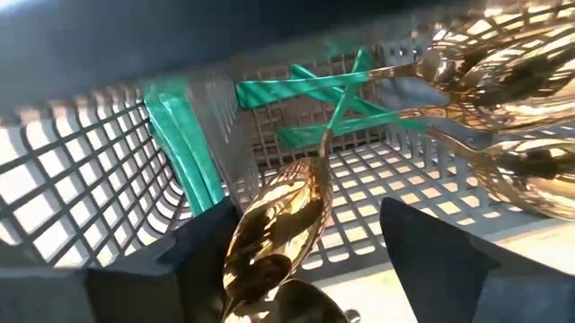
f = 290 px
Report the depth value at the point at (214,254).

Somewhere near 0.078m.

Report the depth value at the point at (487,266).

Somewhere near 0.060m.

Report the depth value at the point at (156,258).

Somewhere near 0.062m.

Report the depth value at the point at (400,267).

Somewhere near 0.093m.

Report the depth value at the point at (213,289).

Somewhere near 0.078m.

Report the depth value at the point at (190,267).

Somewhere near 0.064m.

